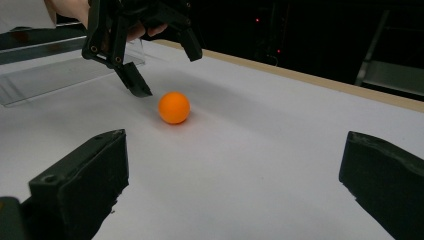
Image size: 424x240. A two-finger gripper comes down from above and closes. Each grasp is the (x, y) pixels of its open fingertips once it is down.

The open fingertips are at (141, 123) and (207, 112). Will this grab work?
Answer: Yes

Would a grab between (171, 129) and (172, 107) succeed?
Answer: Yes

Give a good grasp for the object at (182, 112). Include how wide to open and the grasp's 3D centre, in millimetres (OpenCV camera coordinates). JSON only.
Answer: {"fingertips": [[142, 124], [206, 111]], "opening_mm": 83, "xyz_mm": [-46, -3, 277]}

